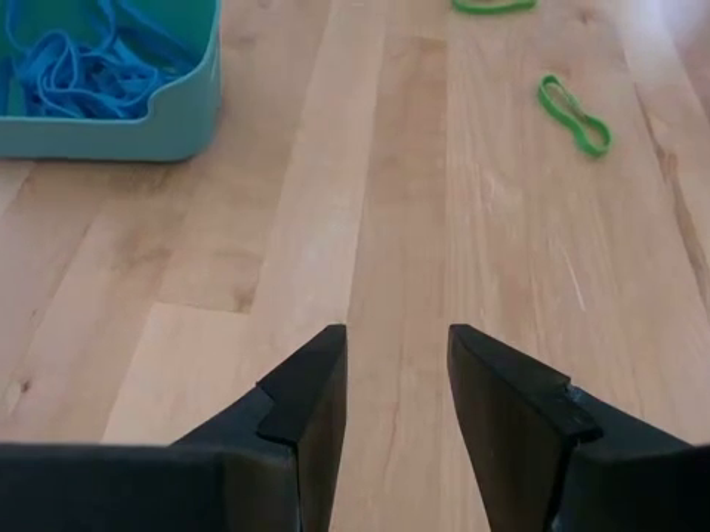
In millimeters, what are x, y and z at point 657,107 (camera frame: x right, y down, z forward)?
(218, -114, 342)

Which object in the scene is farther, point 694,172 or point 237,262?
point 694,172

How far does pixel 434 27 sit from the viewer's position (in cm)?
37.5

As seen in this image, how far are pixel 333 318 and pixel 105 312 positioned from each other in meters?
0.108

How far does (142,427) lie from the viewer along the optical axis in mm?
199

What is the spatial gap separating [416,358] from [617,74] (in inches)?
11.30

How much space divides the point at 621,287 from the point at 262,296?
0.190 m

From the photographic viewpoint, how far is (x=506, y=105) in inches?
12.99

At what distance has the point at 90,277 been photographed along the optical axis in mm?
235

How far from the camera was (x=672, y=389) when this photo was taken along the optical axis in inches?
8.88

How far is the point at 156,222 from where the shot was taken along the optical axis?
256mm

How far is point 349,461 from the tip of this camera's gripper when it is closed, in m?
0.108

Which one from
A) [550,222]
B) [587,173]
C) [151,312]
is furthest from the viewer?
[587,173]

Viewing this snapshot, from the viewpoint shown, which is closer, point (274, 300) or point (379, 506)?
point (379, 506)

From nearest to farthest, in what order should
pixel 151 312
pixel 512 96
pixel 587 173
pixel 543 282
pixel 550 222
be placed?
pixel 151 312 < pixel 543 282 < pixel 550 222 < pixel 587 173 < pixel 512 96

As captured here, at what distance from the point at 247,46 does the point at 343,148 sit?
121 mm

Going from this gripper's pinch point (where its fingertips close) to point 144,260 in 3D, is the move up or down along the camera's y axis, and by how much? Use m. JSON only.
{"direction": "up", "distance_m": 0.023}

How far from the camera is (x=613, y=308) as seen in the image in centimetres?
24.8

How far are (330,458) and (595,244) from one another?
23.9 cm

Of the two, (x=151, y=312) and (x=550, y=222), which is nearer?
(x=151, y=312)

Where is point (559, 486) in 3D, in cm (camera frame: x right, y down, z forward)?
(2.6, 2.9, 6.1)

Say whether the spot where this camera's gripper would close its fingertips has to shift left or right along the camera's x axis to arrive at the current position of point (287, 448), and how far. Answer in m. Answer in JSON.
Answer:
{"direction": "left", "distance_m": 0.018}

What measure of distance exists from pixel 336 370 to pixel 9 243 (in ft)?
0.776

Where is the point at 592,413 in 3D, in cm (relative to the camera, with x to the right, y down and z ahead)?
(3.3, 2.0, 6.5)

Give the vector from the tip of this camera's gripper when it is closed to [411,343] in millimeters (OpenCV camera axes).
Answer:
(17, 17, 119)

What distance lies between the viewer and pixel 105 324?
222 millimetres

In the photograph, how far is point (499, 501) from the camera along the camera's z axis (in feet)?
0.266
